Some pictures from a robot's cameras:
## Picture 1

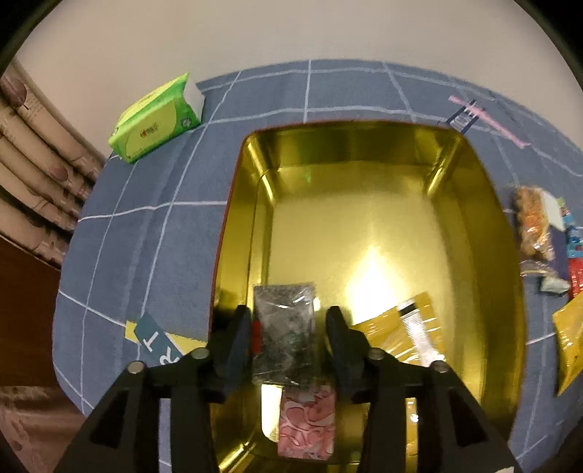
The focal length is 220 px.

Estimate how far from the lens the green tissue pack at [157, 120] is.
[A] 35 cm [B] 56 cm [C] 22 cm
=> [C] 22 cm
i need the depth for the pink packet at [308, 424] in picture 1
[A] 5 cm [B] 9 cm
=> [B] 9 cm
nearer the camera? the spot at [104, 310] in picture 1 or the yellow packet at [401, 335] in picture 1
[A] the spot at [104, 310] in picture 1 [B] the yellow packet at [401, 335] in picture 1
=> [B] the yellow packet at [401, 335] in picture 1
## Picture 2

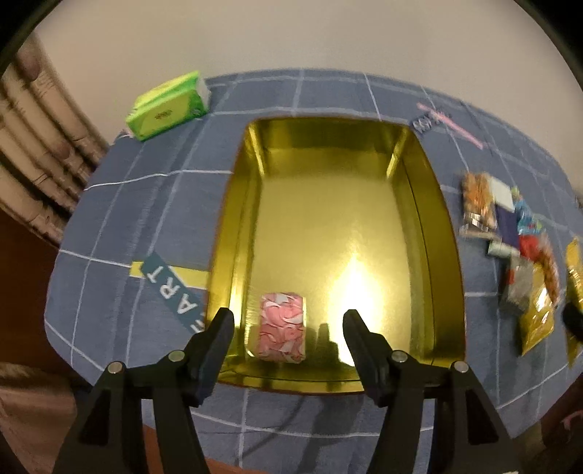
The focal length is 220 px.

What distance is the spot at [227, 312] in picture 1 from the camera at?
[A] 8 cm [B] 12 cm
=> [B] 12 cm
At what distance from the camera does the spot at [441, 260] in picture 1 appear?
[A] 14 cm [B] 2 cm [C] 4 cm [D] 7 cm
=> [A] 14 cm
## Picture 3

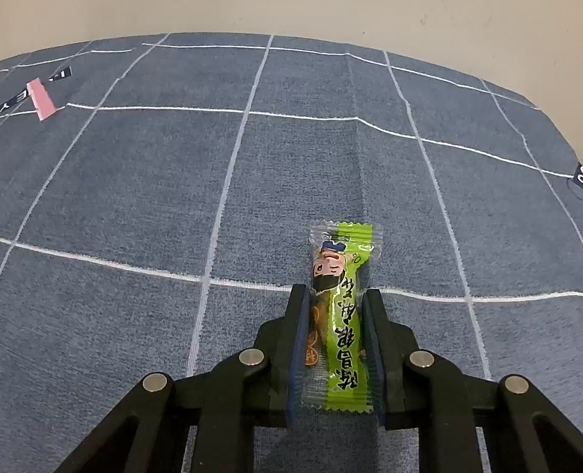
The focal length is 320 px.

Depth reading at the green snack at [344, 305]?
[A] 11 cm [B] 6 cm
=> [A] 11 cm
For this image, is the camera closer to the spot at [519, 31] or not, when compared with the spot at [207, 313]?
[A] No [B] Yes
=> [A] No
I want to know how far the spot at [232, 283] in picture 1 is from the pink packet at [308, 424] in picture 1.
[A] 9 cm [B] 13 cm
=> [A] 9 cm
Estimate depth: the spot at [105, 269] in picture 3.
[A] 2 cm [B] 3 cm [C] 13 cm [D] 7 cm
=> [C] 13 cm
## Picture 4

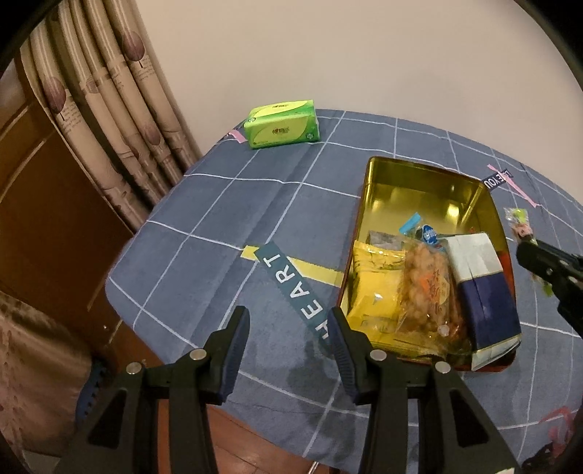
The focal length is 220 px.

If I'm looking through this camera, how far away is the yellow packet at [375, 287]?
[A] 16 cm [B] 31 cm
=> [A] 16 cm
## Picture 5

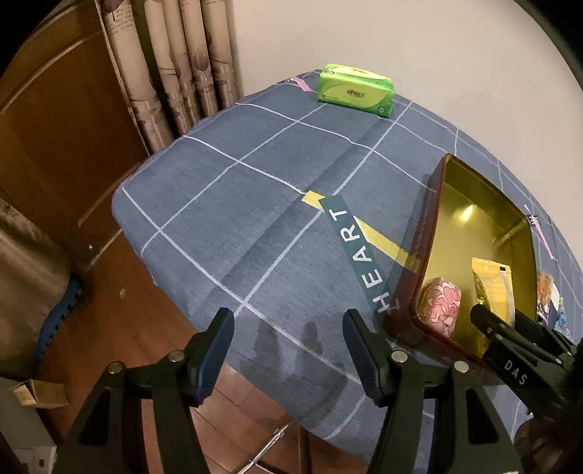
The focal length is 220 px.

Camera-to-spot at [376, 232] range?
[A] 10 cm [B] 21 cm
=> [B] 21 cm
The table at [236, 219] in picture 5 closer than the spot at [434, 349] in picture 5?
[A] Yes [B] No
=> [B] No
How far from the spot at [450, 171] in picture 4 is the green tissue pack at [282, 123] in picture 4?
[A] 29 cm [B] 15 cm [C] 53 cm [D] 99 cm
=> [A] 29 cm
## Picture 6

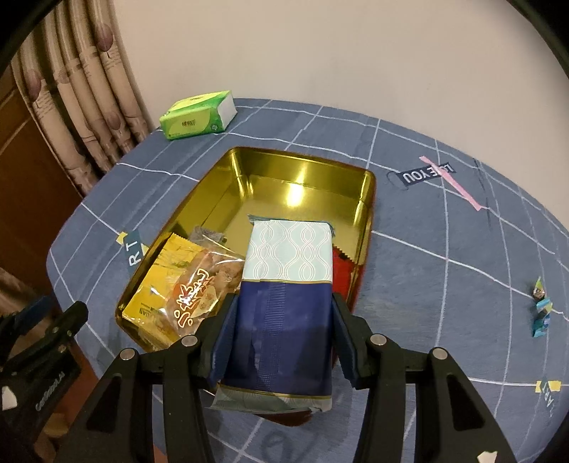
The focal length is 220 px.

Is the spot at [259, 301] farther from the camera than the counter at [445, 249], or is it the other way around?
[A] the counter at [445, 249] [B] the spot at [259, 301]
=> [A] the counter at [445, 249]
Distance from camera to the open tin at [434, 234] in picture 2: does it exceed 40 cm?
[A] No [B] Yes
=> [A] No
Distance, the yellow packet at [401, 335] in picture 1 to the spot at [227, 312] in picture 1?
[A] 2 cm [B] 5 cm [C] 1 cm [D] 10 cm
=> [D] 10 cm
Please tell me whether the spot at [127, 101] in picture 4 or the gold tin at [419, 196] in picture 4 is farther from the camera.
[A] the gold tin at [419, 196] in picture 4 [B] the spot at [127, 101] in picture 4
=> [B] the spot at [127, 101] in picture 4
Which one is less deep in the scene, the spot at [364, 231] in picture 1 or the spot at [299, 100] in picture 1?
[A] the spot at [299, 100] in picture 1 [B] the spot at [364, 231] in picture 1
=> [B] the spot at [364, 231] in picture 1
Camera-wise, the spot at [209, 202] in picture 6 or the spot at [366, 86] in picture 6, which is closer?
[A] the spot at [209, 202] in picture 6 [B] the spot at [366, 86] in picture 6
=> [A] the spot at [209, 202] in picture 6
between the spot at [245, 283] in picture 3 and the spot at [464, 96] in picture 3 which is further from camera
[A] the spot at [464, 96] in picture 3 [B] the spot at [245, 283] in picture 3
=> [A] the spot at [464, 96] in picture 3
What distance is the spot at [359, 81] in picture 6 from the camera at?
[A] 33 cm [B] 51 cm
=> [A] 33 cm
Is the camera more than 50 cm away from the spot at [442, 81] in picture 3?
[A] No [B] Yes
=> [A] No
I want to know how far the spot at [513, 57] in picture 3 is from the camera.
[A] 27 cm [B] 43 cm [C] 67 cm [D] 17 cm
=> [A] 27 cm
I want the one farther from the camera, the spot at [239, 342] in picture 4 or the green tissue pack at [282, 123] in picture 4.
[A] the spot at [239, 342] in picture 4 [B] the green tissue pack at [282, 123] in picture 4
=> [B] the green tissue pack at [282, 123] in picture 4
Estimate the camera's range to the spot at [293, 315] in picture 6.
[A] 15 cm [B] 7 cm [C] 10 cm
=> [C] 10 cm
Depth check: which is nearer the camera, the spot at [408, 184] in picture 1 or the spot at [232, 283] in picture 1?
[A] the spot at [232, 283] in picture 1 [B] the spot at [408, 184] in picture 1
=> [A] the spot at [232, 283] in picture 1
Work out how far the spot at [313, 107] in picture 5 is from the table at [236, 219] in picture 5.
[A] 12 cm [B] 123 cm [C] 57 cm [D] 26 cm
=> [D] 26 cm
